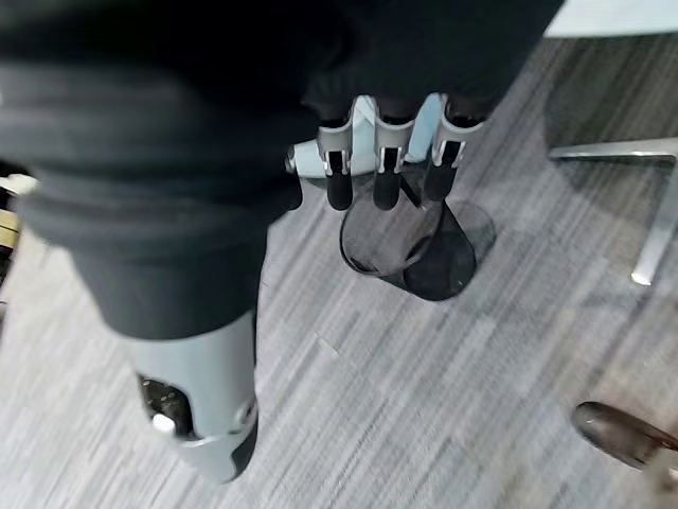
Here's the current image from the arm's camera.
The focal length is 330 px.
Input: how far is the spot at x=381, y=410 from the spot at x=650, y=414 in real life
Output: approximately 17.0 inches
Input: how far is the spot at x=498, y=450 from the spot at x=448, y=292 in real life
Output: approximately 11.3 inches
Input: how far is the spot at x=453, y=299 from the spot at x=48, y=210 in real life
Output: approximately 28.0 inches
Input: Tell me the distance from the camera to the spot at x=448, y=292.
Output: approximately 26.3 inches
